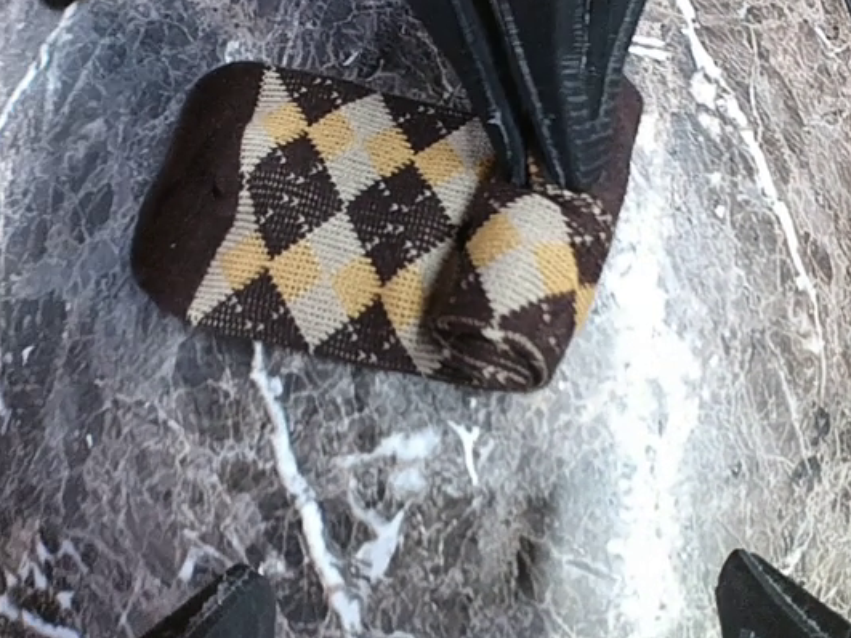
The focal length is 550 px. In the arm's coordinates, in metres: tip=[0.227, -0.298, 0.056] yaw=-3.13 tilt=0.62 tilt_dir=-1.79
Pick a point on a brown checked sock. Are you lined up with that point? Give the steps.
Brown checked sock: at (329, 217)
Where the gripper would land if lowered vertically: (470, 542)
Offset right in the picture ≈ -0.037 m
Offset up in the picture ≈ 0.084 m
Picture right, in the arm's axes = (cos(yaw), sin(yaw)) = (cos(-3.13), sin(-3.13)) = (-1.000, -0.012)
Picture up, in the arm's axes = (-sin(yaw), cos(yaw)) = (0.012, -1.000)
Move = offset right × picture right + offset up × picture up = -0.037 × (-1.000, -0.012) + 0.084 × (0.012, -1.000) = (0.038, -0.084) m
Target = tip + move = (0.227, -0.298) + (0.038, -0.084) = (0.265, -0.382) m
Distance to move = √(0.038² + (-0.084)²) = 0.092 m
Lined up (within 0.02 m)? 0.092 ≥ 0.02, so no
